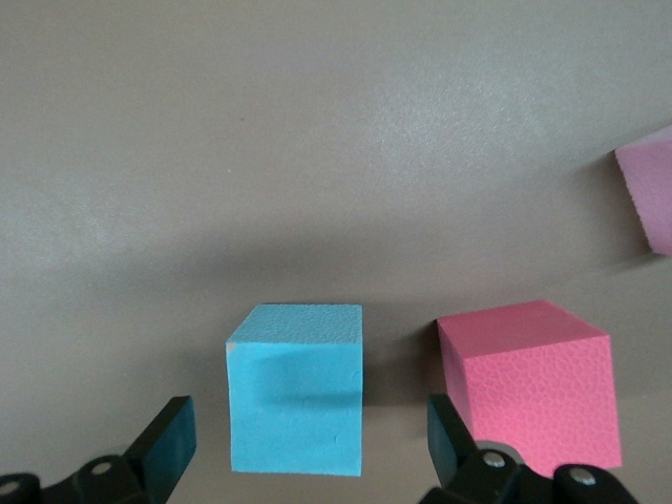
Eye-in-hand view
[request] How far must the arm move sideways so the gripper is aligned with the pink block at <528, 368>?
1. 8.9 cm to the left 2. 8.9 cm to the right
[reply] 2
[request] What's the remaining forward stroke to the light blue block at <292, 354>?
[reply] 0.9 cm.
